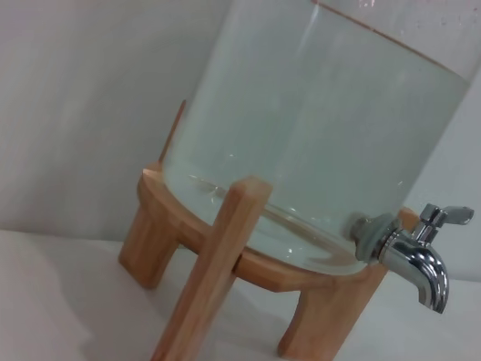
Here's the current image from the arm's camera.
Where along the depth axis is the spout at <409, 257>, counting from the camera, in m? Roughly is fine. 0.29 meters.
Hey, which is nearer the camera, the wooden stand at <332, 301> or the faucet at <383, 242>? The faucet.
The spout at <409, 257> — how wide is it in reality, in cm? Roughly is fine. 2 centimeters.
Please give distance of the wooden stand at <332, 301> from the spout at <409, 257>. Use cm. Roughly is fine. 9 centimeters.
